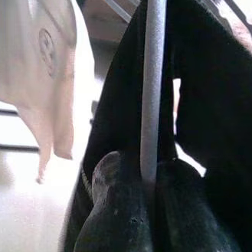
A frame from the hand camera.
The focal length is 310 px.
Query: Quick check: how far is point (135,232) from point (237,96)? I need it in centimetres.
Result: 4.7
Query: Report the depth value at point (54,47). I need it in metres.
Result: 0.493
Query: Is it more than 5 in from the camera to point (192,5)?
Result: no
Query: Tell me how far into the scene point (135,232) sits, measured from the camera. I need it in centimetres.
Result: 5.9
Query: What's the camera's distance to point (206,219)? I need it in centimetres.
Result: 6.1
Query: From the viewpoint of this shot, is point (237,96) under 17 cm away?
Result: yes
